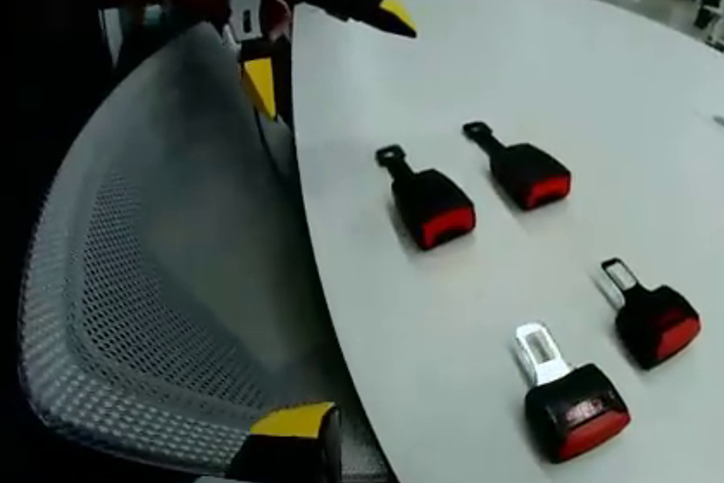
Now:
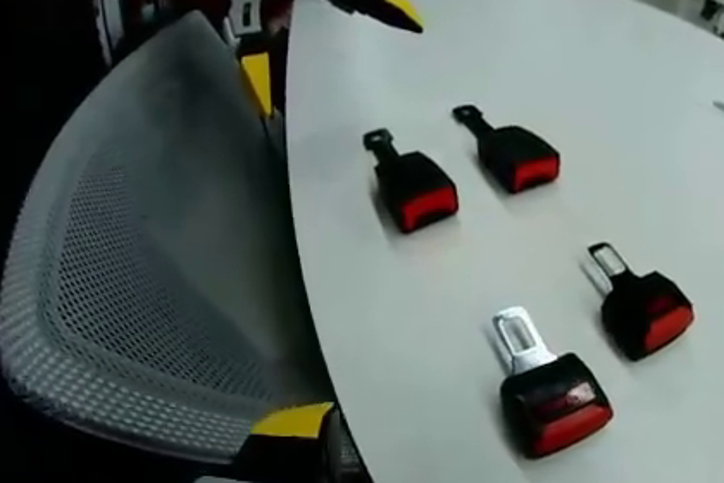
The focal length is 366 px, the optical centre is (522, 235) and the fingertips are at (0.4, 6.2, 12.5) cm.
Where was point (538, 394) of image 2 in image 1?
[561, 403]
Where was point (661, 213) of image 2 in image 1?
[666, 226]
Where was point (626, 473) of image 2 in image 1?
[641, 477]
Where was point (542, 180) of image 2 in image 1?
[554, 197]
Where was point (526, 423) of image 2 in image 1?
[551, 430]
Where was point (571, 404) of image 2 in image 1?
[592, 411]
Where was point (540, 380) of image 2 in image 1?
[562, 390]
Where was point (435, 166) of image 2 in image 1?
[451, 184]
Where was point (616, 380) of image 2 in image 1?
[631, 388]
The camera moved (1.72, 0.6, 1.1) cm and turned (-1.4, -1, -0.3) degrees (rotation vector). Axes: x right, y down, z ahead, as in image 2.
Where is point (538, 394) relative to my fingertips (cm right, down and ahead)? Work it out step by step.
Match in image 1: (561, 403)
Lens distortion: too large to triangulate
Depth: about 17.7 cm
Right of the camera: about 0.8 cm
Down from the camera: about 8.3 cm
From the fingertips = (right, down, depth) - fingertips = (0.8, 8.3, 17.7) - (0.4, 6.2, 12.5) = (0.4, 2.1, 5.2) cm
Would the fingertips close on that exact spot? no
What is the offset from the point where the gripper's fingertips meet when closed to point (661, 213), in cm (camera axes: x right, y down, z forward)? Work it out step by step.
Match in image 1: (666, 226)
Lens distortion: too large to triangulate
Depth: about 32.6 cm
Right of the camera: about 12.9 cm
Down from the camera: about -2.1 cm
From the fingertips = (right, down, depth) - fingertips = (12.9, -2.1, 32.6) - (0.4, 6.2, 12.5) = (12.5, -8.3, 20.1) cm
Would the fingertips close on that exact spot? no
